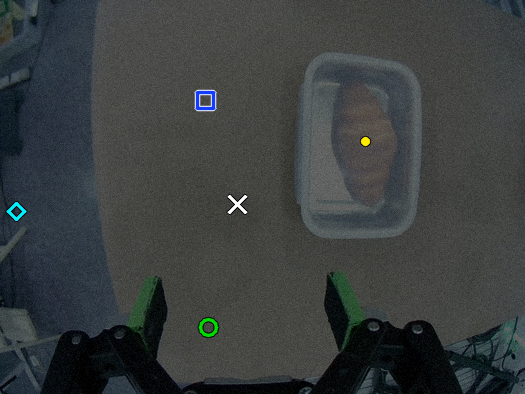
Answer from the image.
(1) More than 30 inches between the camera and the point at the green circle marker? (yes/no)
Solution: No.
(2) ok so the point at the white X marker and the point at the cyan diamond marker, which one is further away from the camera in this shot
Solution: The point at the cyan diamond marker.
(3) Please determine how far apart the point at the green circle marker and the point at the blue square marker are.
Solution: 11.8 inches.
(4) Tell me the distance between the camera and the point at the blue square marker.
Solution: 13.2 inches.
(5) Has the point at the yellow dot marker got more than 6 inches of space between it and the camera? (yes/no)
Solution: Yes.
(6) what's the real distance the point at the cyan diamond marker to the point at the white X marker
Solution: 63.1 inches.
